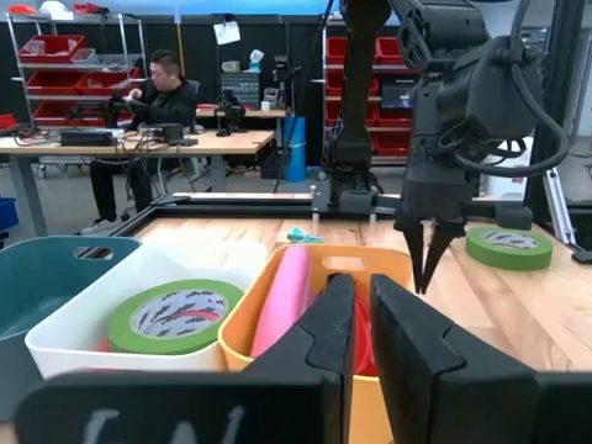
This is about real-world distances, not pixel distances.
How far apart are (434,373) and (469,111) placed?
282 millimetres

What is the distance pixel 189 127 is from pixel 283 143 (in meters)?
1.63

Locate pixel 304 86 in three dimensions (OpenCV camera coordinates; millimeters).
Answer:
(92, -1424, 4229)

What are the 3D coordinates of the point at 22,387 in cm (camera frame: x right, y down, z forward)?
(-20.5, 12.5, 31.4)

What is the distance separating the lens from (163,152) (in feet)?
6.58

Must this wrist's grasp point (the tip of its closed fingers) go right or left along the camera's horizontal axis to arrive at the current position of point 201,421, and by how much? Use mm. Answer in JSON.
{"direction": "left", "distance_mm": 27}

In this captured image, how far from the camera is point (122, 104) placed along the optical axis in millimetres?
2499

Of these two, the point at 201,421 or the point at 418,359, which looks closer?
the point at 201,421

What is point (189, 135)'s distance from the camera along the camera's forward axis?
2.37 meters

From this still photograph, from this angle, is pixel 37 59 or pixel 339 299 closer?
pixel 339 299

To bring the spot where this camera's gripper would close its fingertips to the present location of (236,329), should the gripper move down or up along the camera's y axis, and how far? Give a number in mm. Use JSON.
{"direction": "down", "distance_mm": 60}

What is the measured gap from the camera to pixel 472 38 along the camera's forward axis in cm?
36.1

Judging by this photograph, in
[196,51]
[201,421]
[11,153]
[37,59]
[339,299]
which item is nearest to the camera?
[201,421]

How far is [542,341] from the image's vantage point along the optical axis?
38.8cm

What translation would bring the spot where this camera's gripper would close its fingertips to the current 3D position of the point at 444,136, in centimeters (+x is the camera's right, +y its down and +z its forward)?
(11.2, -9.6, 23.4)

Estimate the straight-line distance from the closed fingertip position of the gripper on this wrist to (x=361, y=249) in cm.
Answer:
32.9

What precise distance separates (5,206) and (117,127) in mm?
1182

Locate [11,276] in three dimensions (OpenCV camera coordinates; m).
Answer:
(-0.306, 0.059, 0.452)

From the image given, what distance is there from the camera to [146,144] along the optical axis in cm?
208.1

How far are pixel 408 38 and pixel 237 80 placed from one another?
4217mm

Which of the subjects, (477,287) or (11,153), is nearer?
(477,287)

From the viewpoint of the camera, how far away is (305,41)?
13.854 feet

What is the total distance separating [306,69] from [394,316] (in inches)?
174.43

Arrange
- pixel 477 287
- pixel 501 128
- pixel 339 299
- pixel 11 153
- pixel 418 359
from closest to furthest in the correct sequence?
1. pixel 418 359
2. pixel 339 299
3. pixel 501 128
4. pixel 477 287
5. pixel 11 153

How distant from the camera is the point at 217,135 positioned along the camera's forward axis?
2420 millimetres

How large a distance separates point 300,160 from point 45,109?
2.40 meters

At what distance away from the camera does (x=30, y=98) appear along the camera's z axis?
3775 mm
